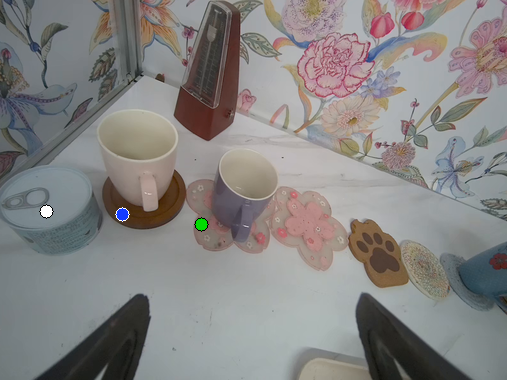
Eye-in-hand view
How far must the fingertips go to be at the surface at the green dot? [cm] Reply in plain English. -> From the fingertips, the distance to the surface at the green dot comes to 23.9 cm.
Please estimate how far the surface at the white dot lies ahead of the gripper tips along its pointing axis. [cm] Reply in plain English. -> Depth-wise, along the approach, the surface at the white dot lies in front of the fingers by 12.0 cm.
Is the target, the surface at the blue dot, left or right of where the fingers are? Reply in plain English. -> Horizontally, the surface at the blue dot is offset from the gripper to the left.
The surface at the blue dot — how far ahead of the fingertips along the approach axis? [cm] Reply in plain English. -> The fingertips would come level with the surface at the blue dot after a forward move of 17.7 cm.
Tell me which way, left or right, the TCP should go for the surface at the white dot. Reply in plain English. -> To bring the tool in line with the surface at the white dot, nudge it left.
